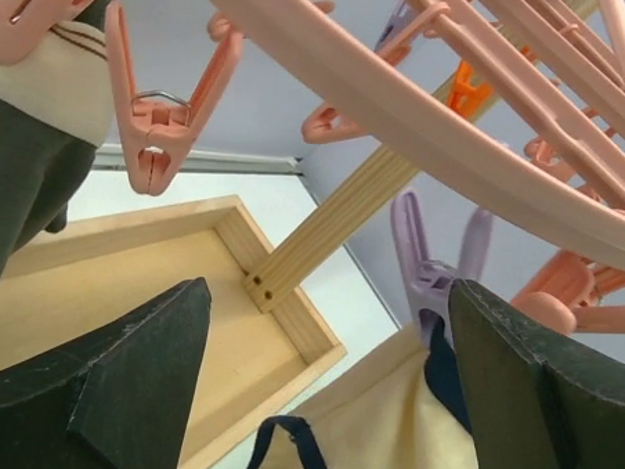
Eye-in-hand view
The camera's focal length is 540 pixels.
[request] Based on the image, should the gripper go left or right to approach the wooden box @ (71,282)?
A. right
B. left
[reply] B
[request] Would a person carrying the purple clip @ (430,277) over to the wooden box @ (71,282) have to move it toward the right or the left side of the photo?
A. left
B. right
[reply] A
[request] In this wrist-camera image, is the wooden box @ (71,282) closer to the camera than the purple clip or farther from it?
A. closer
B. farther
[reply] B
